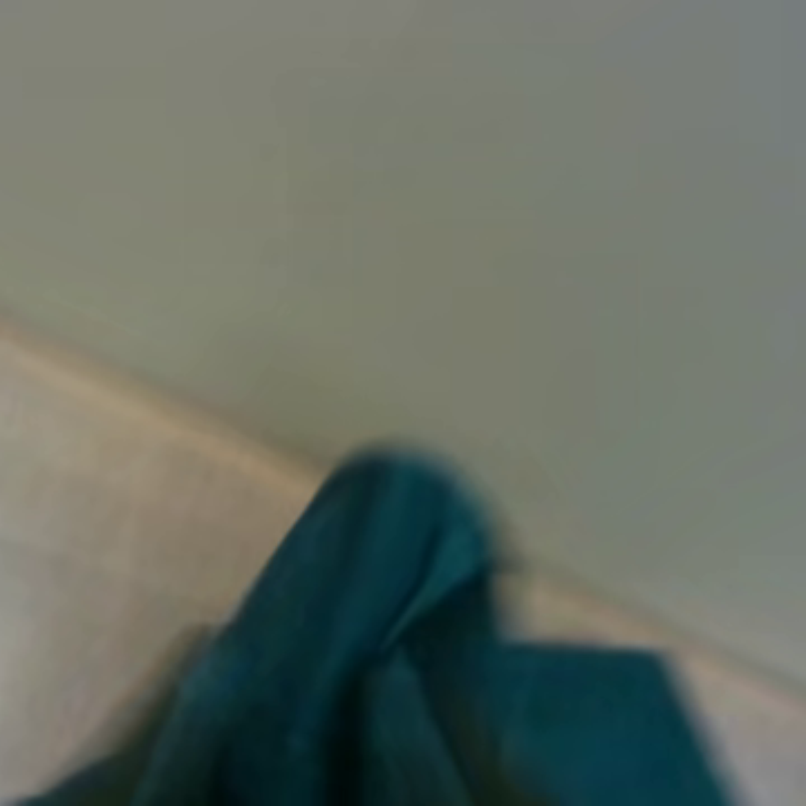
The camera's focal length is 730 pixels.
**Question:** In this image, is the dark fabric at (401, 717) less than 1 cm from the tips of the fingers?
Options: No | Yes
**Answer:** No

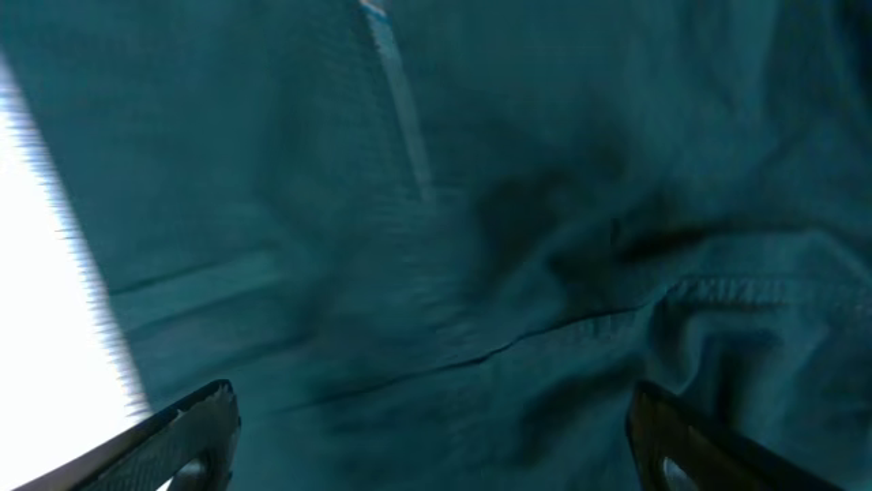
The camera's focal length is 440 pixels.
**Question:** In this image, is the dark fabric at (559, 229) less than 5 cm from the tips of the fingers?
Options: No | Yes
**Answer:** No

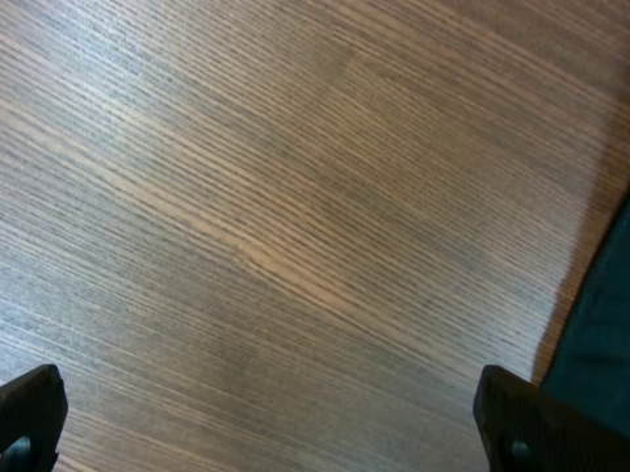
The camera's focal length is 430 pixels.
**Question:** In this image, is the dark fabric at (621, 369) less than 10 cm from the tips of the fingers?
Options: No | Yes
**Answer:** No

